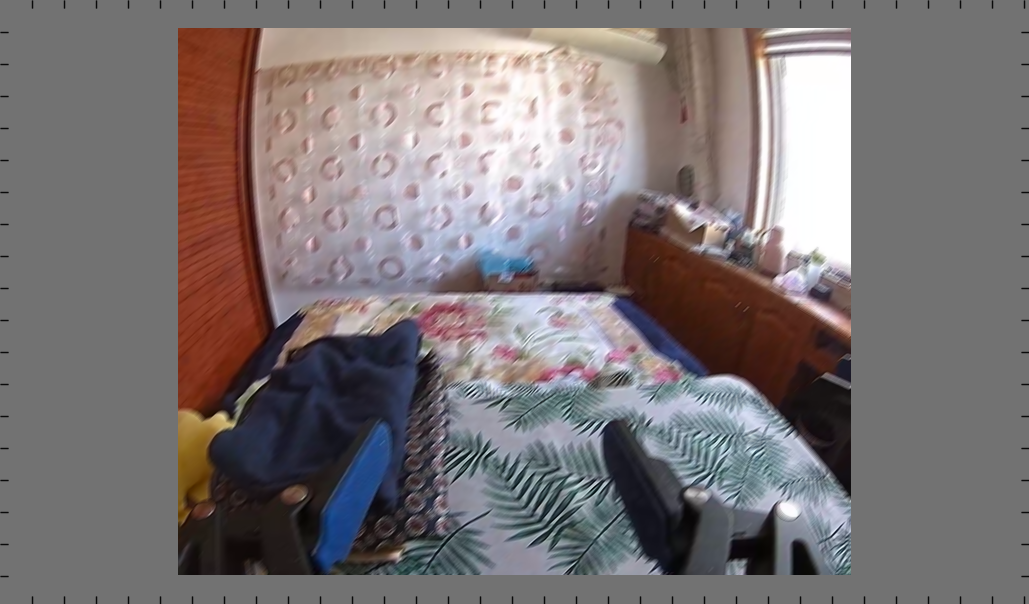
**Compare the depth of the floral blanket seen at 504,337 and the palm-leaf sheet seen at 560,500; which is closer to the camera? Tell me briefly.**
Pretty sure it's the palm-leaf sheet.

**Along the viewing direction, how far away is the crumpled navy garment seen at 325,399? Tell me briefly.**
Its depth is about 0.28 m.

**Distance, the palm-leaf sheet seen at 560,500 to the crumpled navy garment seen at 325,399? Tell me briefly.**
Somewhere around 0.24 m.

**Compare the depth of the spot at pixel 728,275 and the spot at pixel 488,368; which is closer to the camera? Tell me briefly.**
The spot at pixel 488,368 is closest.

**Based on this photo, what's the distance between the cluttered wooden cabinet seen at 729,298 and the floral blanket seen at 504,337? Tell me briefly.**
That's roughly 1.11 m.

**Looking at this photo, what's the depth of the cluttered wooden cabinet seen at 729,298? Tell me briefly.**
It's about 1.44 m away.

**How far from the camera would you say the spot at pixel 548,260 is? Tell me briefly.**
Roughly 2.21 m.

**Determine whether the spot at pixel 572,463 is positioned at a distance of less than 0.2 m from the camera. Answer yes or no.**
no

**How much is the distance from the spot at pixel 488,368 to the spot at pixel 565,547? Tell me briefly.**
Just about 0.73 m.

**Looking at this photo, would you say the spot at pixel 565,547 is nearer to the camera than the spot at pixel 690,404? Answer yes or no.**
yes

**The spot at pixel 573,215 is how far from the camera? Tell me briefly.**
Depth: 2.14 m.

